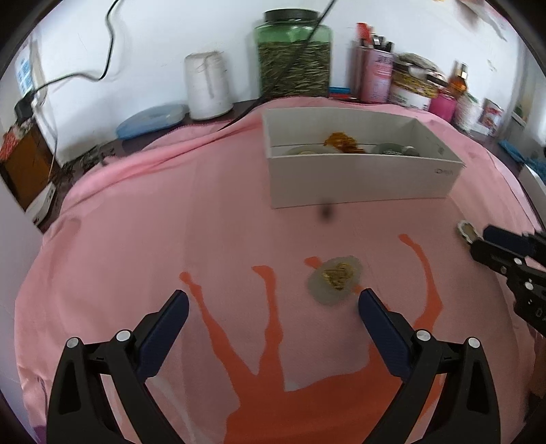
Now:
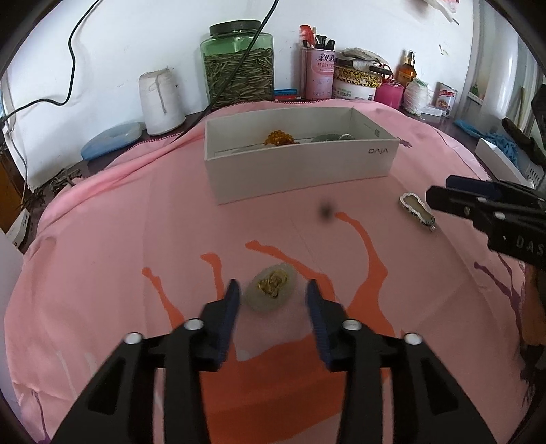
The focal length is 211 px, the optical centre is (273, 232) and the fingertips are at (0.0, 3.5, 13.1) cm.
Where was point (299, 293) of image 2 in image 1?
[359, 321]
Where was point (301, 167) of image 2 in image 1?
[367, 178]
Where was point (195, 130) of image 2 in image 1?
[246, 119]
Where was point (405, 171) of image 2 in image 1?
[461, 194]
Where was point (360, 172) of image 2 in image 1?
[424, 191]
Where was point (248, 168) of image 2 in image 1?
[316, 174]
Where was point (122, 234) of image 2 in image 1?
[158, 227]
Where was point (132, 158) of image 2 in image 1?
[174, 142]
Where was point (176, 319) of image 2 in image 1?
[217, 337]
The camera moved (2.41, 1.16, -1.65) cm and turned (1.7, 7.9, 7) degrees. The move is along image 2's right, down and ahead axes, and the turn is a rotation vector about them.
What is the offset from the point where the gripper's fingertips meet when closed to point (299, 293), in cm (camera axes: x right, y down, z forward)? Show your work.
In image 1: (359, 321)
Lens distortion: too large to triangulate
Depth by eye ≈ 12.8 cm
Right of the camera ≈ 1.6 cm
Down from the camera ≈ 3.9 cm
From the fingertips = (right, down, depth) - fingertips = (1.6, 3.9, 12.8) - (0.0, 3.5, 13.1) = (1.6, 0.4, -0.3) cm
Between the fingers? yes
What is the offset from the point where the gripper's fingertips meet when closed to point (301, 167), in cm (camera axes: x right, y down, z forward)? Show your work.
In image 1: (367, 178)
Lens distortion: too large to triangulate
Depth by eye ≈ 16.9 cm
Right of the camera ≈ 2.3 cm
Down from the camera ≈ -5.4 cm
From the fingertips = (right, down, depth) - fingertips = (2.3, -5.4, 16.9) - (0.0, 3.5, 13.1) = (2.3, -8.9, 3.8) cm
Between the fingers? no
